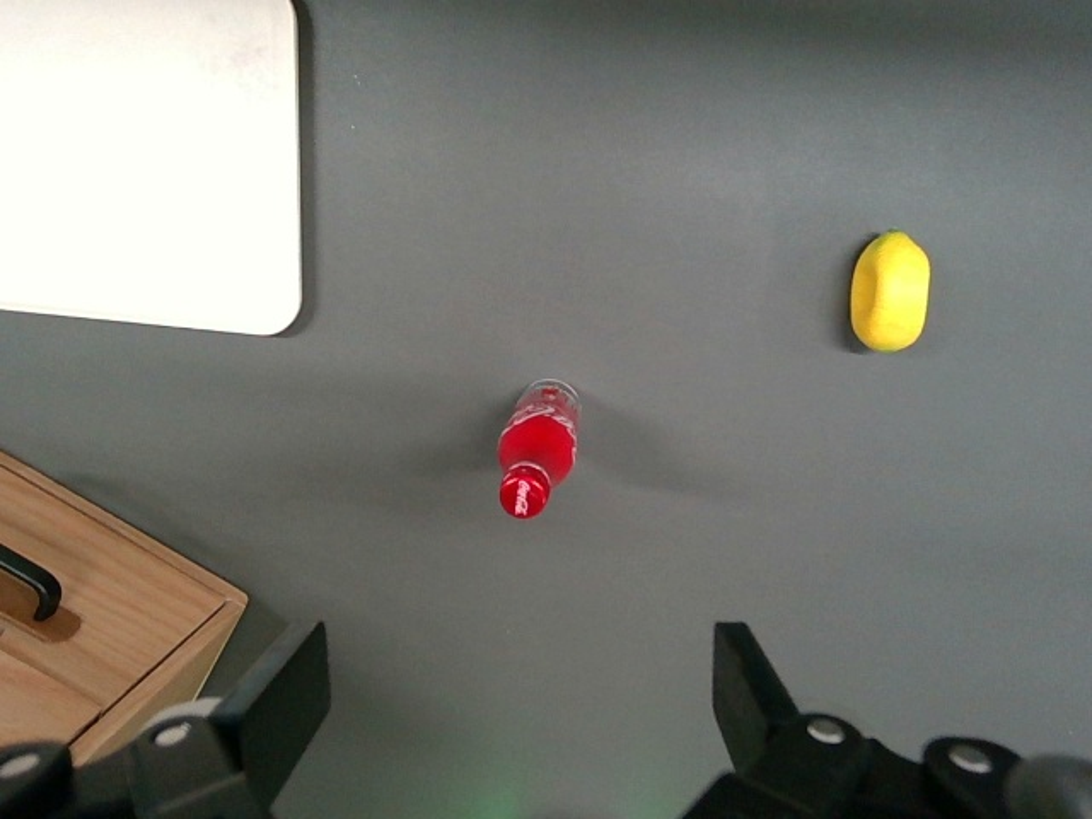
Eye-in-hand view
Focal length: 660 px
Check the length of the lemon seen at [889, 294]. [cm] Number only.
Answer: 8.8
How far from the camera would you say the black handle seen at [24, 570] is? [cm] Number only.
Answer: 47.4
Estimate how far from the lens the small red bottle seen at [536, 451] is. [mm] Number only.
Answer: 411
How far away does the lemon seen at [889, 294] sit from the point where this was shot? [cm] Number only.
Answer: 46.8
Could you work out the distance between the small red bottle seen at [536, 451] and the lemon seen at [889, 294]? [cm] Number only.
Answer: 27.9
